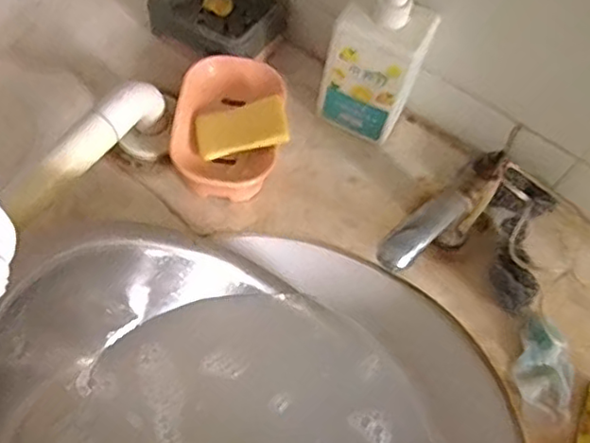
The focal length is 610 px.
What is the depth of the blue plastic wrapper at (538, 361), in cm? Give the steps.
Edges: (549, 322), (535, 418)
Real size ~ 8.4 cm
Size in the image = sqrt((549 - 535)**2 + (418 - 322)**2) = 97 px
Distance from the camera = focal length * real size / size in the image = 610 * 8.4 / 97 = 52.8 cm
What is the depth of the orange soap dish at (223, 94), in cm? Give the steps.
Edges: (232, 56), (232, 202)
Real size ~ 14.2 cm
Size in the image = 202 - 56 = 146 px
Distance from the camera = focal length * real size / size in the image = 610 * 14.2 / 146 = 59.3 cm
